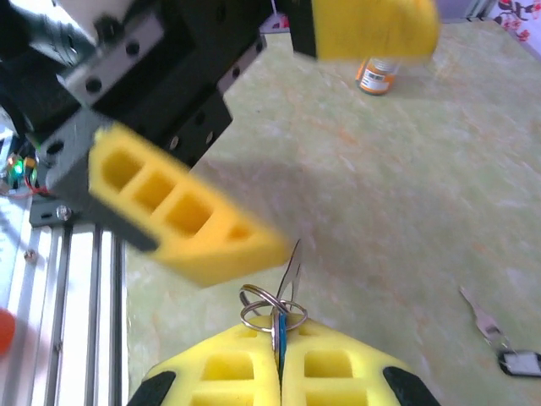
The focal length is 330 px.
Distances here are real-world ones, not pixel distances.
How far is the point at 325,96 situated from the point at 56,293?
41.3 cm

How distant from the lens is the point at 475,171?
42.9 cm

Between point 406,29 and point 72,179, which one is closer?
point 72,179

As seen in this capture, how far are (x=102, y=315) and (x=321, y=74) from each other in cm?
43.8

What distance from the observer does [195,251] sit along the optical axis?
90mm

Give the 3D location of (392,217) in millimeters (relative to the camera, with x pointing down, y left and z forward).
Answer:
(16, -138, 379)

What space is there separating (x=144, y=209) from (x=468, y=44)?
70.5 cm

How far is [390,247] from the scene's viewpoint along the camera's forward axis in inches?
14.11

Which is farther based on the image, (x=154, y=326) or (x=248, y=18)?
(x=154, y=326)

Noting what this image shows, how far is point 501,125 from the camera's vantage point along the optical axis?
1.582ft

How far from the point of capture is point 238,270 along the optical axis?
0.098 meters

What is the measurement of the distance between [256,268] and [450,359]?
291 mm

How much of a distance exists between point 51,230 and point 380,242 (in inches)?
13.74

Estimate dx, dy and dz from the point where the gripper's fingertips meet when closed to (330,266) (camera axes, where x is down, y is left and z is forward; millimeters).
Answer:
(28, -58, 248)

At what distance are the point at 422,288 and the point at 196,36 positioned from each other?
0.314 m

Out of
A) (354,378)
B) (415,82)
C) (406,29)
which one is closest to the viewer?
(354,378)

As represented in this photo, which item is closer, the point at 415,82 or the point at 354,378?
the point at 354,378

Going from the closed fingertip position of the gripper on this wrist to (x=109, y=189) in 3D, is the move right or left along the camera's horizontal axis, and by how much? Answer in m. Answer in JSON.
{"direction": "left", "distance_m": 0.048}

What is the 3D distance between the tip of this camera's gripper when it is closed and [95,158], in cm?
7.2

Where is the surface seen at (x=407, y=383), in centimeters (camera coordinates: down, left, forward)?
(3.2, -2.4, 5.9)

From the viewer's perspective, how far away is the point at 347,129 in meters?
0.451

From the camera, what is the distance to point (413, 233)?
1.216 feet

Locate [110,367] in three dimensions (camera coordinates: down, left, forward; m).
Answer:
(0.140, 0.139, 0.278)

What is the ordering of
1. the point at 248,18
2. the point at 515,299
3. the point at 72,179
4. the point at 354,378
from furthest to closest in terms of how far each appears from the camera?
1. the point at 515,299
2. the point at 248,18
3. the point at 72,179
4. the point at 354,378

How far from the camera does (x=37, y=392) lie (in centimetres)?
26.4

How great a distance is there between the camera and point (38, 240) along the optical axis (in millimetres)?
331

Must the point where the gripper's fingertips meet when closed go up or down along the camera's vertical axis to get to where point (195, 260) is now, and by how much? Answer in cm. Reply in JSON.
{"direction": "up", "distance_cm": 2.1}
